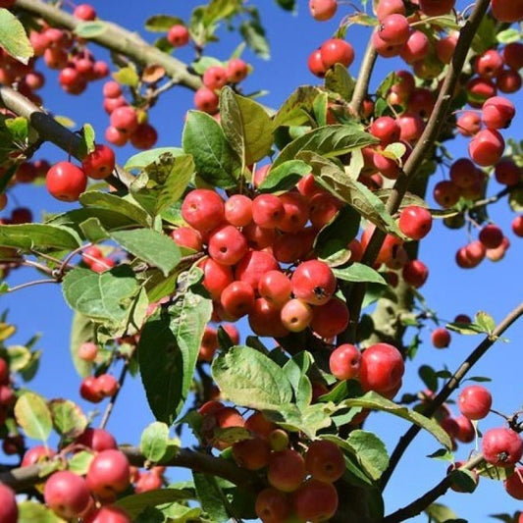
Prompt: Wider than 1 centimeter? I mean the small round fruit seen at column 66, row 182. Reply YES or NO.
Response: YES

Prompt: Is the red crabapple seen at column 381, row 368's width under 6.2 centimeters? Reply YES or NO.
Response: YES

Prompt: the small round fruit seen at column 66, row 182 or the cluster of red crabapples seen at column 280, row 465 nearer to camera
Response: In the depth comparison of the small round fruit seen at column 66, row 182 and the cluster of red crabapples seen at column 280, row 465, the closer one is the cluster of red crabapples.

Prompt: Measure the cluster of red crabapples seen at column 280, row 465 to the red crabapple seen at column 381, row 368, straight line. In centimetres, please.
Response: In the real scene, the cluster of red crabapples seen at column 280, row 465 and the red crabapple seen at column 381, row 368 are separated by 8.4 centimeters, point to point.

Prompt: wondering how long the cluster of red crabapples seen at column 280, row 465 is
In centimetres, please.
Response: In real life, the cluster of red crabapples seen at column 280, row 465 is about 8.4 centimeters long.

